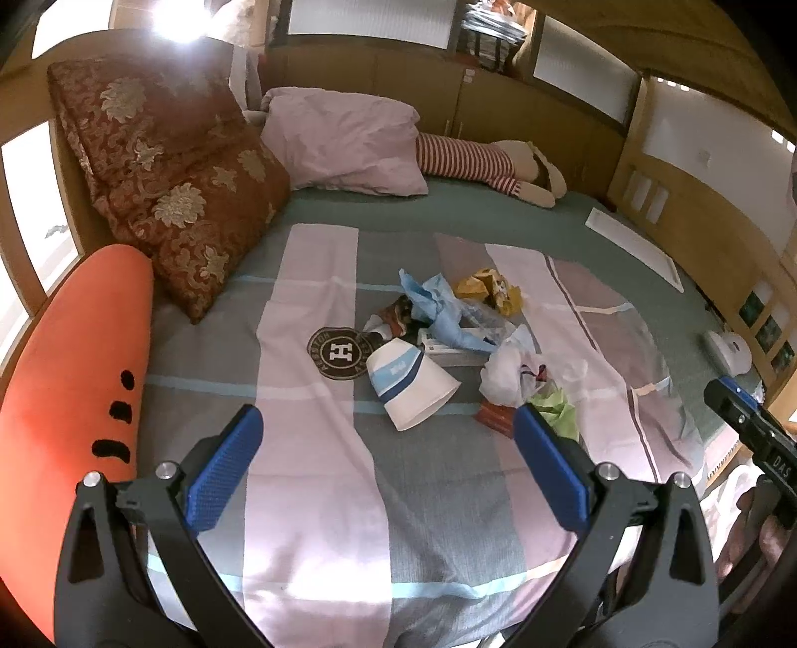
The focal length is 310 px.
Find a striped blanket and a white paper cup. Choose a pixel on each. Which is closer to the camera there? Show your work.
Striped blanket: pixel (319, 489), depth ≈ 24.9 cm
White paper cup: pixel (411, 387), depth ≈ 30.9 cm
Depths: 24.9 < 30.9
Closer to the camera: striped blanket
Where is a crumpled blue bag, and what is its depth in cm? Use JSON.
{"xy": [439, 309], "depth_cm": 35.9}
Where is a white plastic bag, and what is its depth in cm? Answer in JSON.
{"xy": [516, 372], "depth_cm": 28.2}
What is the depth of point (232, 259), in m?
0.42
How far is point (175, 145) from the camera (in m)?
0.31
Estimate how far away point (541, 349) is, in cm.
42.7
